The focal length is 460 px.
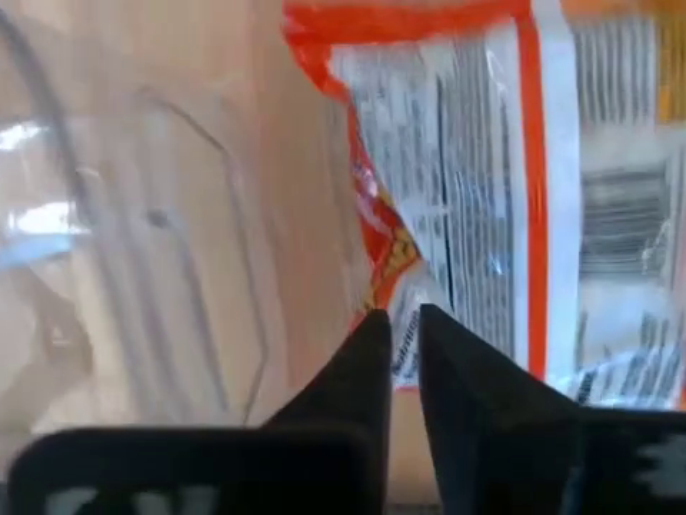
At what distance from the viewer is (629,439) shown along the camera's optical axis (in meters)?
0.035

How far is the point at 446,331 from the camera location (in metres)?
0.091

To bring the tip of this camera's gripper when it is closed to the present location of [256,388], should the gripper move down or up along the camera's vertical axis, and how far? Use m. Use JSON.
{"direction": "down", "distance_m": 0.034}

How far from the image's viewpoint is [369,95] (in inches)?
5.02

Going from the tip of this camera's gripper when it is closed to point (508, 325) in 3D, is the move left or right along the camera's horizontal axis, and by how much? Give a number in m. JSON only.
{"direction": "right", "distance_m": 0.037}

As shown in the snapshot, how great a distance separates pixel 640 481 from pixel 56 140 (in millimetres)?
211

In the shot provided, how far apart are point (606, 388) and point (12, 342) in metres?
0.239

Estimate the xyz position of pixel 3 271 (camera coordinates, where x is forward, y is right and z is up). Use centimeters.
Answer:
(20.1, -14.7, -0.6)

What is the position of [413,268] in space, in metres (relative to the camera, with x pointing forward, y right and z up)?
(0.135, 0.021, -0.003)

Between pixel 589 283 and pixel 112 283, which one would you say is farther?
pixel 112 283

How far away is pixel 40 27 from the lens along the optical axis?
17.6 cm

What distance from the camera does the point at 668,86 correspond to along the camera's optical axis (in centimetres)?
12.0

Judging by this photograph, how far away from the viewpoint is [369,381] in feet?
0.229

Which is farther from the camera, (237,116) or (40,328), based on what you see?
(40,328)

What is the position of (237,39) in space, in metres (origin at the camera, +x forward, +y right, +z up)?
(0.164, -0.037, 0.077)

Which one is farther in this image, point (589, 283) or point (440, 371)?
point (589, 283)

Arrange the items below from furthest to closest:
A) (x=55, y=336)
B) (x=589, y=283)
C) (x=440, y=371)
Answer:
(x=55, y=336)
(x=589, y=283)
(x=440, y=371)

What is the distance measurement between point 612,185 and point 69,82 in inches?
7.58

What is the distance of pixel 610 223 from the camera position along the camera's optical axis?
0.129 metres

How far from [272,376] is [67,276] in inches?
3.79

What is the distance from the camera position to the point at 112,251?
18.9 centimetres

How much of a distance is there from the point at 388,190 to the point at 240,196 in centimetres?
6.7

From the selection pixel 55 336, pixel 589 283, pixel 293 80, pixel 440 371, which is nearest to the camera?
pixel 440 371

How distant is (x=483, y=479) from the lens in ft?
0.204

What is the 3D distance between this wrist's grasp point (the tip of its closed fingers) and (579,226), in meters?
0.064

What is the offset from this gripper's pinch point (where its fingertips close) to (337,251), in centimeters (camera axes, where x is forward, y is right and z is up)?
(6.3, -1.4, 2.1)

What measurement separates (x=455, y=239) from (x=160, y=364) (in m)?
0.136
